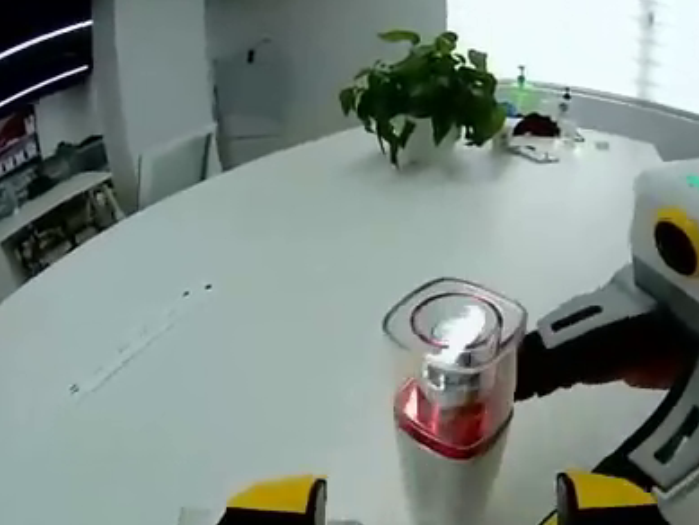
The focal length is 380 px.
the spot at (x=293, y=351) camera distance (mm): 362
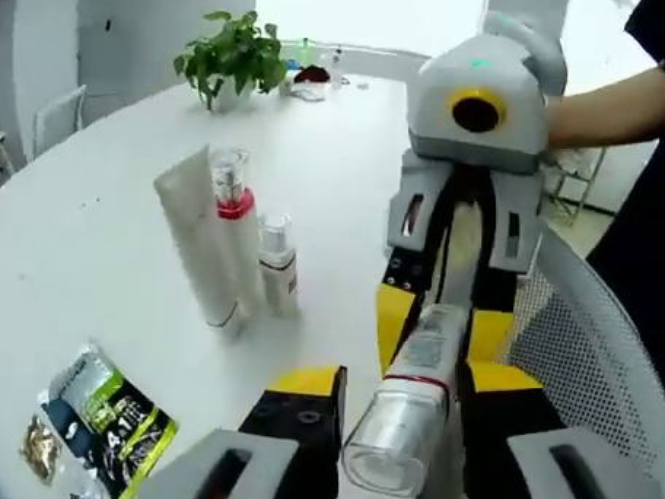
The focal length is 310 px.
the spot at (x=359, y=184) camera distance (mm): 579
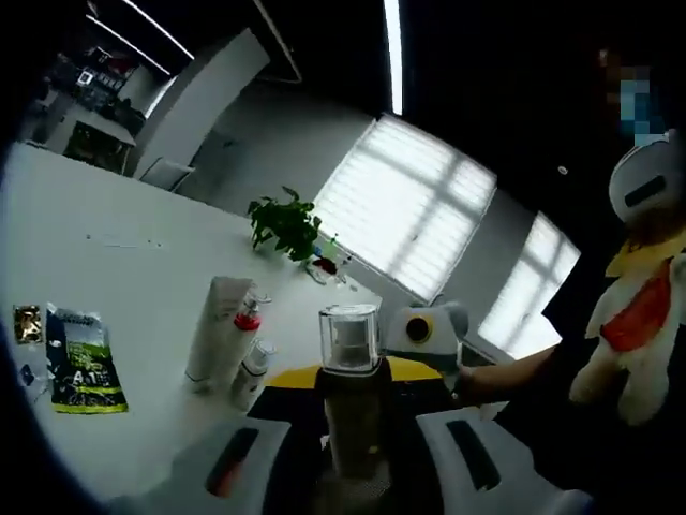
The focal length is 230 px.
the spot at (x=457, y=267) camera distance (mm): 2341
